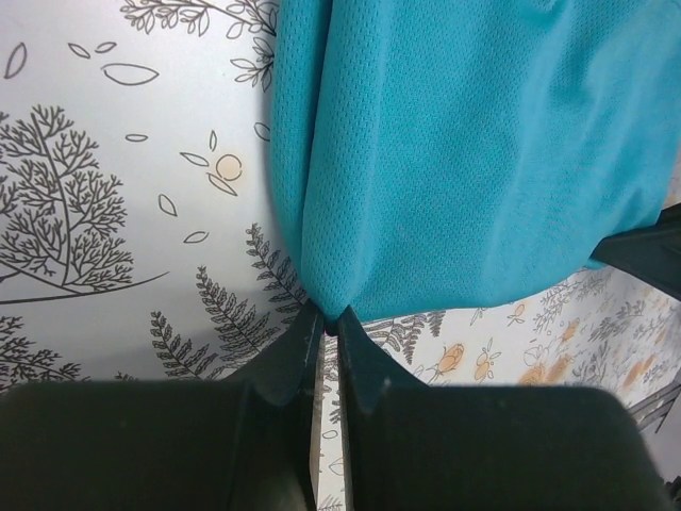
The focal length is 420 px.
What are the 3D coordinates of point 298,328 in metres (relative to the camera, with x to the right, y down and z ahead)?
(-0.009, 0.019, 0.113)

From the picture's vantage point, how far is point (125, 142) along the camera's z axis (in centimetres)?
9.8

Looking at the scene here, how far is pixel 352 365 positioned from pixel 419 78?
0.299 feet

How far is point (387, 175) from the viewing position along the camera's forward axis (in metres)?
0.135

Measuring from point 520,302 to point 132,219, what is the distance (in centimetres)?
21.3

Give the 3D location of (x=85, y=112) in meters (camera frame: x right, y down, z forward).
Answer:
(-0.054, -0.032, 0.091)

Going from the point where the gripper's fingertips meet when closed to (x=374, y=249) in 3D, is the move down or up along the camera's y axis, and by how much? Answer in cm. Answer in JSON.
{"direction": "up", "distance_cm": 2.1}

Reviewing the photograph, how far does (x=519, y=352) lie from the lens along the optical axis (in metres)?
0.267

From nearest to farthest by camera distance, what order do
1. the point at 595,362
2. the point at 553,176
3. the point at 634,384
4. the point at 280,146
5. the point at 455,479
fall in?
the point at 455,479, the point at 280,146, the point at 553,176, the point at 595,362, the point at 634,384

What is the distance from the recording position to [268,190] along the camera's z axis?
12.3 centimetres

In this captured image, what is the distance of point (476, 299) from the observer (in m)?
0.181

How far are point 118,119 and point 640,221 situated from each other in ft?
0.871

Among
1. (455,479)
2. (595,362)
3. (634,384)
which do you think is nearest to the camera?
(455,479)

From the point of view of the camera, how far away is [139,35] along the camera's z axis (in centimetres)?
9.1

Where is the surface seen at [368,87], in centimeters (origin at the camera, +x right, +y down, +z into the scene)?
(1.0, -4.6, 11.1)

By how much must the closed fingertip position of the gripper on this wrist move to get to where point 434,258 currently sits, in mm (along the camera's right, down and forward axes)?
(39, -18, 4)

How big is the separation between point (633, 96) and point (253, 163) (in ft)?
0.624

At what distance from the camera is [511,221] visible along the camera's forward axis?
0.576ft

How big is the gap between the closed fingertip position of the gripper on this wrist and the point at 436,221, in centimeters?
5.0

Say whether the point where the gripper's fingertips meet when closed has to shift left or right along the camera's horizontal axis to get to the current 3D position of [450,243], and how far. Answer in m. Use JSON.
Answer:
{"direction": "right", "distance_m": 0.045}

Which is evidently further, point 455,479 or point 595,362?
point 595,362

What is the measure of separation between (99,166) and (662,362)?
0.659 metres

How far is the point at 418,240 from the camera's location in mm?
148

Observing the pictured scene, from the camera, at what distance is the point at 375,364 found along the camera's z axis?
0.288ft

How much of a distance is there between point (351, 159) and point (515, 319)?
0.179 meters

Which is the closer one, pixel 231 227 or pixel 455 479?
pixel 455 479

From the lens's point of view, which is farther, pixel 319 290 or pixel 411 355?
pixel 411 355
